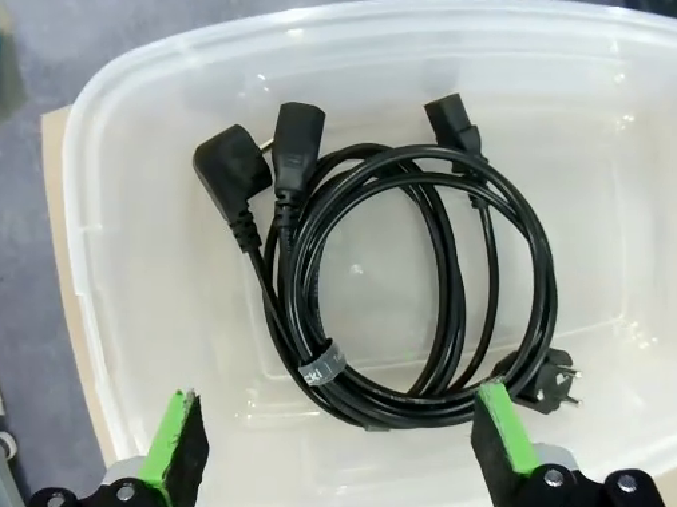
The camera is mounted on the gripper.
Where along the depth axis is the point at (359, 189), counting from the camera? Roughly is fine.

0.23 meters

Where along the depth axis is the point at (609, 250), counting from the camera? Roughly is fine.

0.28 meters

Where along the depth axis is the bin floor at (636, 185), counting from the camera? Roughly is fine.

0.27 meters

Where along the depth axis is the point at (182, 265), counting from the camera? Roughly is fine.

0.25 meters

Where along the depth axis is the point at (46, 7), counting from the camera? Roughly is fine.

1.09 meters

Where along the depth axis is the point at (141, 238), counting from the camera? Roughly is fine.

0.21 meters

